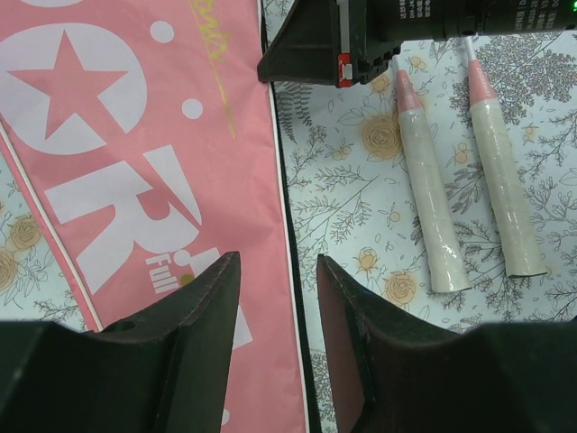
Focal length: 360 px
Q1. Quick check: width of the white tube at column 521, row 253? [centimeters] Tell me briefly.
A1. About 2.8 cm.

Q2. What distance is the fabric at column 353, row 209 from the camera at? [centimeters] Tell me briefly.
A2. 32.2 cm from the camera.

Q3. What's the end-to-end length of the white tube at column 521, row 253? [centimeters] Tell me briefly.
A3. Probably 16.1 cm.

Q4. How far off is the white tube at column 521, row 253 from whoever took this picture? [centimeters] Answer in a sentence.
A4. The depth is 30.0 cm.

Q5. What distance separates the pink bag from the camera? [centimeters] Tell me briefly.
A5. Looks like 26.5 cm.

